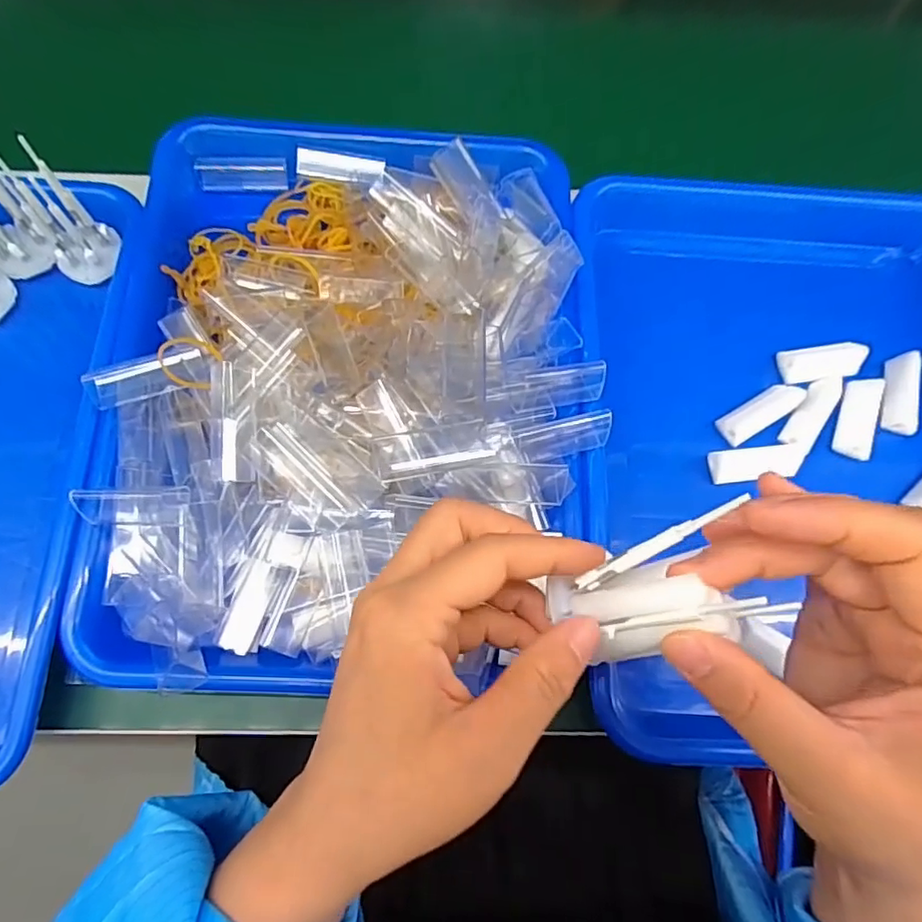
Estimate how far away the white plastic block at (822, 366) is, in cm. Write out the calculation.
Edges: (777, 369), (868, 356)
Physical size: about 5.4 cm
Size in pixels = sqrt((868 - 777)^2 + (369 - 356)^2) = 92 px
Focal length: about 580 px
Depth = focal length * physical size / size in pixels = 580 * 5.4 / 92 = 34.0 cm
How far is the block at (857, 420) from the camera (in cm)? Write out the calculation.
Edges: (865, 379), (849, 458)
Physical size: about 4.6 cm
Size in pixels = sqrt((865 - 849)^2 + (458 - 379)^2) = 81 px
Depth = focal length * physical size / size in pixels = 580 * 4.6 / 81 = 32.9 cm
